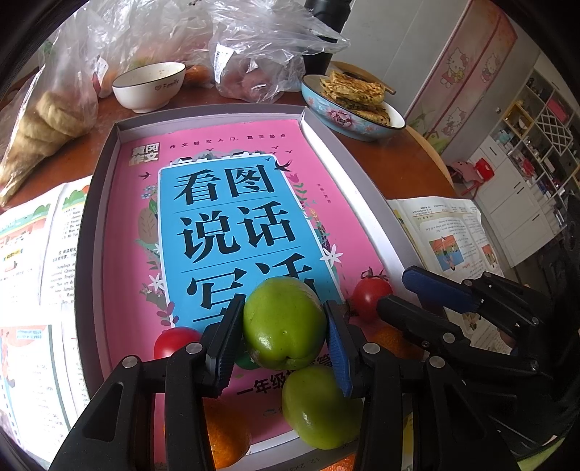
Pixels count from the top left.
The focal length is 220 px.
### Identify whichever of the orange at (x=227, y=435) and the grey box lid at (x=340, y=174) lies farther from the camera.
grey box lid

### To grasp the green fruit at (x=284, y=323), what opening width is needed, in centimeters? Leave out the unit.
4.0

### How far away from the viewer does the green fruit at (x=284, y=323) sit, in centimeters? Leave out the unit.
9.4

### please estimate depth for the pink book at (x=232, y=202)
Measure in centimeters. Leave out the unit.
17.2

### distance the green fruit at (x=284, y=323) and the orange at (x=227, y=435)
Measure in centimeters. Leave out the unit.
5.9

